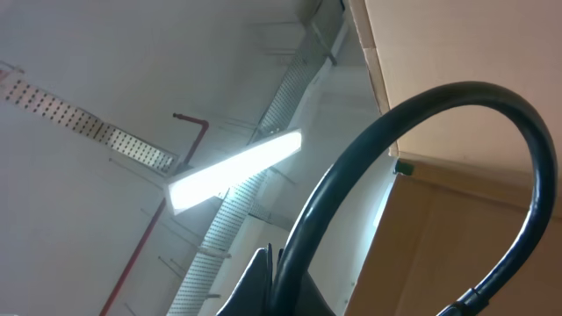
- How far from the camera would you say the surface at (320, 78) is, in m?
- 3.209 m
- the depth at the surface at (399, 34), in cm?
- 62.2 cm
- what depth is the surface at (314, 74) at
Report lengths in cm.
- 307.6 cm
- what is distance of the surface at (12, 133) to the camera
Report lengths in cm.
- 193.0 cm
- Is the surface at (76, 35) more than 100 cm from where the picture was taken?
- yes
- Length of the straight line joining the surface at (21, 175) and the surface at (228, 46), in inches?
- 79.1 in
